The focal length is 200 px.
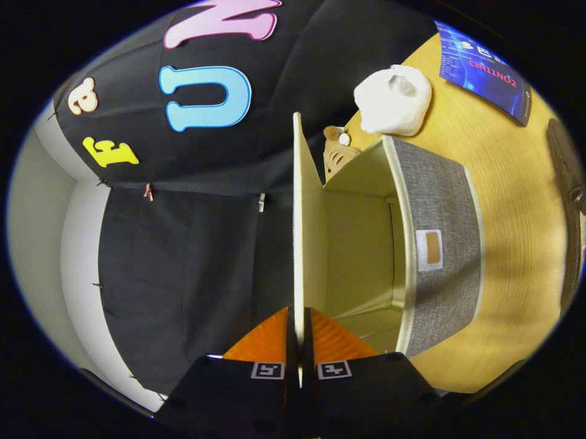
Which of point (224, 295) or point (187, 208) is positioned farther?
point (187, 208)

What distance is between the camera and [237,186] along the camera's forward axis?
1.040m

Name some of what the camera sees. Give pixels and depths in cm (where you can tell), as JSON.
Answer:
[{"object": "lid", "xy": [300, 232]}, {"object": "small brown toy", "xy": [337, 156], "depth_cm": 59.0}, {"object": "counter", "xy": [515, 244]}, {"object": "storage box", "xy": [442, 244], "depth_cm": 14.7}]

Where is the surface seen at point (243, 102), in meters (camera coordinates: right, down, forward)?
(-0.168, -0.447, 0.540)

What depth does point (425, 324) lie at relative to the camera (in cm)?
12.7

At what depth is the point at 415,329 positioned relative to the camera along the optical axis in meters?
0.124

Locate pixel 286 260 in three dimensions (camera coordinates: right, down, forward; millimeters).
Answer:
(-33, 230, 973)

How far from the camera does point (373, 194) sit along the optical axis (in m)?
0.337

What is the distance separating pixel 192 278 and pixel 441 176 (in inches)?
40.77

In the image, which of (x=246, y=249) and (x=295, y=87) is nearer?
(x=295, y=87)

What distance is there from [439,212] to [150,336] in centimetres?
131.3

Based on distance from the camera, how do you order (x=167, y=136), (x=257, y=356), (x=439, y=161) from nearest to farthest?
(x=257, y=356) → (x=439, y=161) → (x=167, y=136)

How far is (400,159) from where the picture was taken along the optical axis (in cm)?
16.4

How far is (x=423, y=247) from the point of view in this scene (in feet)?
0.459

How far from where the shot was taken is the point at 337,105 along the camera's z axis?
557 millimetres

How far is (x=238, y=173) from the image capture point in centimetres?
99.1

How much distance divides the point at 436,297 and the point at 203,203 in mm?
1089

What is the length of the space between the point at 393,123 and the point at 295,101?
0.409 metres
